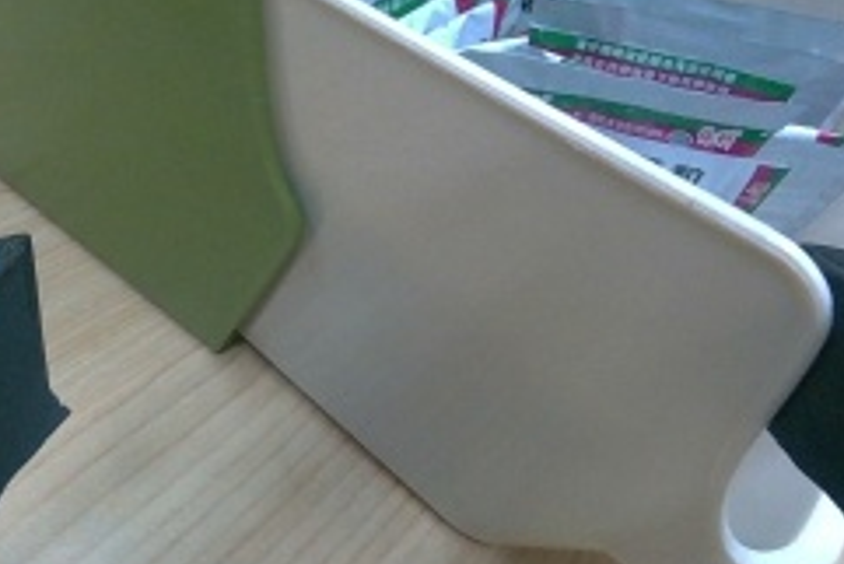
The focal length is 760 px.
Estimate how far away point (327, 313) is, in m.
0.160
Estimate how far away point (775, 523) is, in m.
0.121
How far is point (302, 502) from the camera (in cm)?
17.6
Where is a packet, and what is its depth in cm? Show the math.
Location: (681, 54)
Edge pixels: (686, 90), (706, 19)
Size in the image = sqrt((706 - 686)**2 + (90 - 19)**2) = 74 px
Physical size ~ 1.6 cm
Distance from the camera = focal length * physical size / size in the image = 760 * 1.6 / 74 = 16.4 cm
